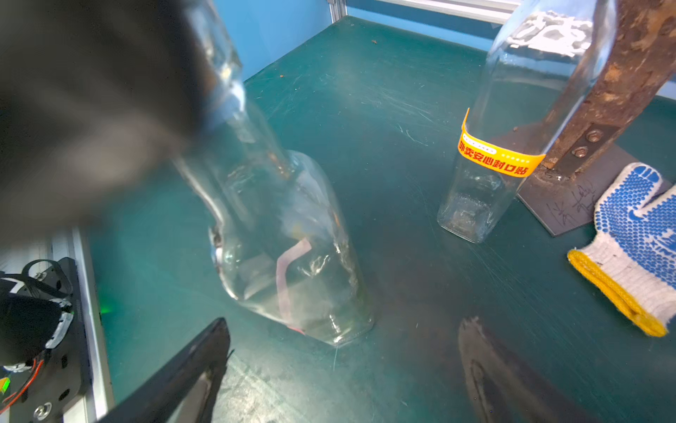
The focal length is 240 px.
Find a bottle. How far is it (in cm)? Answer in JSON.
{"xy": [552, 44], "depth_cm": 12.3}
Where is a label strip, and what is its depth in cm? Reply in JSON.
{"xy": [503, 160], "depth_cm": 17.8}
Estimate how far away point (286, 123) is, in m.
0.452
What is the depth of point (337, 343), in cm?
24.0
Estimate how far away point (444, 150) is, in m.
0.352
